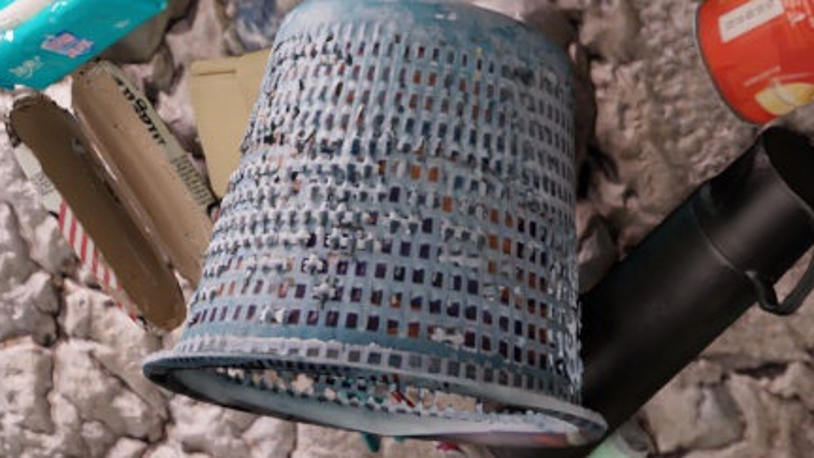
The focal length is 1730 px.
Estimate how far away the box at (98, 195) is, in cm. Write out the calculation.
Edge pixels: (21, 93), (178, 326)
Physical span ≈ 16.6 cm
Span in the image = sqrt((178 - 21)^2 + (326 - 93)^2) = 281 px
Depth = focal length * physical span / span in the image = 1730 * 16.6 / 281 = 102.2 cm
